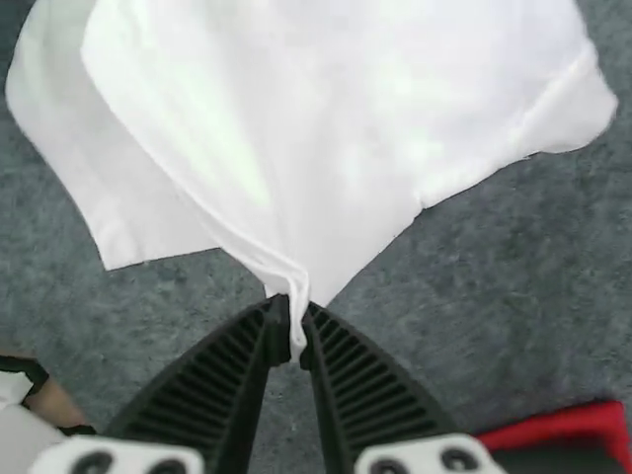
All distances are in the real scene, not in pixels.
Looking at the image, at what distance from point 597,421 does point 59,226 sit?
1.004 feet

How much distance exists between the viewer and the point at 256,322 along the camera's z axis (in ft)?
0.390

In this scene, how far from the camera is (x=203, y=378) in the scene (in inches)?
3.75

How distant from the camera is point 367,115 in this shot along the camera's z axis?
182mm

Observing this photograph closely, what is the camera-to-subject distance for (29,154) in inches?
7.71

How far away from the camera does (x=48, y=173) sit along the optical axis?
0.655 ft

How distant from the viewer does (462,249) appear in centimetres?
22.4

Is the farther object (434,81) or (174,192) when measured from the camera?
(174,192)

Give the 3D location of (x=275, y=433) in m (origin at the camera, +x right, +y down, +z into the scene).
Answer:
(-0.031, 0.118, 0.269)

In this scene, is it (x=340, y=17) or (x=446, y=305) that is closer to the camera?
(x=340, y=17)

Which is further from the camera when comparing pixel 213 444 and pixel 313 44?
pixel 313 44

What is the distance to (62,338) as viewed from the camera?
9.29 inches

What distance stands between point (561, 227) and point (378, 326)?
10.5cm

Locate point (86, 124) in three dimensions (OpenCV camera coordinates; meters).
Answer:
(-0.102, -0.048, 0.191)

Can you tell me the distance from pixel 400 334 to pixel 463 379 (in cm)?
5.1

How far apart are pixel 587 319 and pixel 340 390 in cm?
20.6

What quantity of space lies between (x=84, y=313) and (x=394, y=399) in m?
0.196

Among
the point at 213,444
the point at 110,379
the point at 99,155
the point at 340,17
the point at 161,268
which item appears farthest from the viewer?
the point at 110,379

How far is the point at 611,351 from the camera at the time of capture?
25.3 centimetres

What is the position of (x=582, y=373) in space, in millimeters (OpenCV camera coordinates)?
(148, 79, 258)

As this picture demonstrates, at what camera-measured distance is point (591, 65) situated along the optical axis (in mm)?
186

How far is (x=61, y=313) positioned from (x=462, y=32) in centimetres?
22.9

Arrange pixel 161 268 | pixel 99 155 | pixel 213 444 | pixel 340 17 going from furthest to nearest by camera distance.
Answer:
1. pixel 161 268
2. pixel 99 155
3. pixel 340 17
4. pixel 213 444
